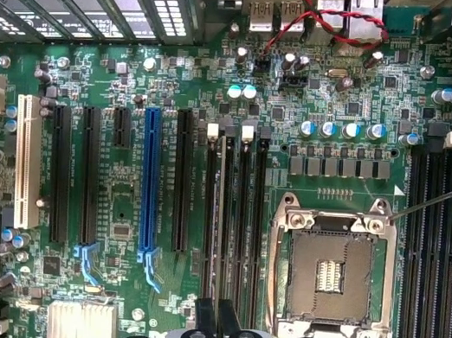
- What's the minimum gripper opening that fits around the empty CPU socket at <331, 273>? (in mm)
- 48 mm.
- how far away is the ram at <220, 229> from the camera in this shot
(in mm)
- 216 mm.
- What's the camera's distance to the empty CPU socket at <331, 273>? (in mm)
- 214 mm.
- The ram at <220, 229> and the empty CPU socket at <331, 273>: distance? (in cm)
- 7.5 cm.
